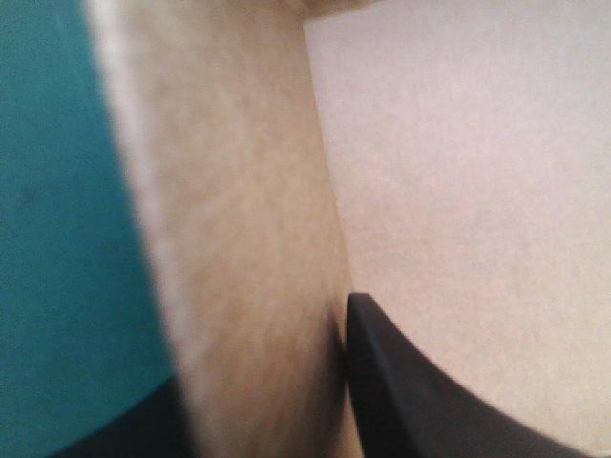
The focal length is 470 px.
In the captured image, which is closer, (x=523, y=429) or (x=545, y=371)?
(x=523, y=429)

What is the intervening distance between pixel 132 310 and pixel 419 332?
0.351 feet

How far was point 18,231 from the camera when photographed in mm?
175

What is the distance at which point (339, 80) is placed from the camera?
15.3 centimetres

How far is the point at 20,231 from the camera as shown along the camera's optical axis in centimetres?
17.5

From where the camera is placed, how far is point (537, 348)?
0.170m

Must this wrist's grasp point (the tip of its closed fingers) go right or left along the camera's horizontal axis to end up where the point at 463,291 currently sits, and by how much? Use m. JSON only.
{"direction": "right", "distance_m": 0.055}

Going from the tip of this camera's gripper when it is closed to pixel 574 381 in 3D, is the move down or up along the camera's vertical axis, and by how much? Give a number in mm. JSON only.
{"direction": "down", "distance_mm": 32}

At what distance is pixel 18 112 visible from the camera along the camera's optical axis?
0.535 ft

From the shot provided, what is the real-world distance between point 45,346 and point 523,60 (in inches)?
7.87

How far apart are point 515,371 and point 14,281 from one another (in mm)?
188

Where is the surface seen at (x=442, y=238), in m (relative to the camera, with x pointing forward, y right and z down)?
(0.162, 0.048, 0.011)

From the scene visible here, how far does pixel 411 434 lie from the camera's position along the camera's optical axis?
0.205 ft

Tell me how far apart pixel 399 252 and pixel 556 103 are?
0.068 meters

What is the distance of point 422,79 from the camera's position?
15.1 centimetres

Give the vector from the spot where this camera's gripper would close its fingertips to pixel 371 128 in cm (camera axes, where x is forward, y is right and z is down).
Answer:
(3.5, 2.1, -5.7)

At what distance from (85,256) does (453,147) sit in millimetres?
136

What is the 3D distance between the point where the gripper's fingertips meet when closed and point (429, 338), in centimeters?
7.0

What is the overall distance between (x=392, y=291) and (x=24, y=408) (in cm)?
15.6

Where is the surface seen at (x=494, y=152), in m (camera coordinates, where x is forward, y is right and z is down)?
(0.155, 0.063, -0.017)

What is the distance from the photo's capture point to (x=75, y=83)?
160 millimetres

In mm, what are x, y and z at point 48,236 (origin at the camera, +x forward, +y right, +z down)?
(174, -93, 11)

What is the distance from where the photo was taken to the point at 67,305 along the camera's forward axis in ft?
0.593

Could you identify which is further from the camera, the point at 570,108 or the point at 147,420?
the point at 570,108

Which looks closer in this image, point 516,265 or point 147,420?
point 147,420
